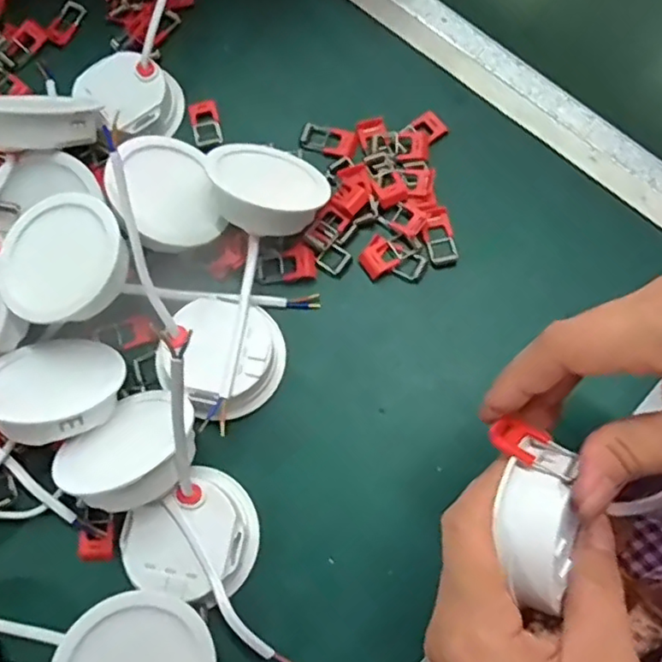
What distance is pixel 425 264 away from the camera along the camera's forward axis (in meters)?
0.366

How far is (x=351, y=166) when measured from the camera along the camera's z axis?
0.385m

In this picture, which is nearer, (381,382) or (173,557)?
(173,557)

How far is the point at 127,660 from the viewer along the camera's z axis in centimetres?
28.2

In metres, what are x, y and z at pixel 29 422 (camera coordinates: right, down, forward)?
(-0.146, 0.044, 0.293)

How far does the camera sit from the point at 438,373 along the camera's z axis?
34.9 centimetres

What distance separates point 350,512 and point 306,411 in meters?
0.061

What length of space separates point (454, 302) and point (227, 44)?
0.243 metres

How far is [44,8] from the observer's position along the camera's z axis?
0.434 meters

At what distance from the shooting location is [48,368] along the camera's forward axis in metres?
0.324

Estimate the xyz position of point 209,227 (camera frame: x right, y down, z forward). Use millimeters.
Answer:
(-71, -61, 358)

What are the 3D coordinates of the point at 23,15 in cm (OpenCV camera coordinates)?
(-21.9, -22.4, 43.1)

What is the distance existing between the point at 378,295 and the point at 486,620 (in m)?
0.201

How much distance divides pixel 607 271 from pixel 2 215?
0.357 meters

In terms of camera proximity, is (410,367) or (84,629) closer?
(84,629)

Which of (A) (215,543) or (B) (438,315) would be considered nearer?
(A) (215,543)

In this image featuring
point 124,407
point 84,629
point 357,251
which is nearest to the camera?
point 84,629

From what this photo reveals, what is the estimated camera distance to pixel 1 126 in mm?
334

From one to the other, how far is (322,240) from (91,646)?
0.800ft

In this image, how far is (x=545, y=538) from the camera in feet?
0.712

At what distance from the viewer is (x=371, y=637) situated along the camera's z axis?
1.010ft

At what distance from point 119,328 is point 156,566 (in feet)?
0.451

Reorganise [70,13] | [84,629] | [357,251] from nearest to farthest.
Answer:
[84,629] → [357,251] → [70,13]
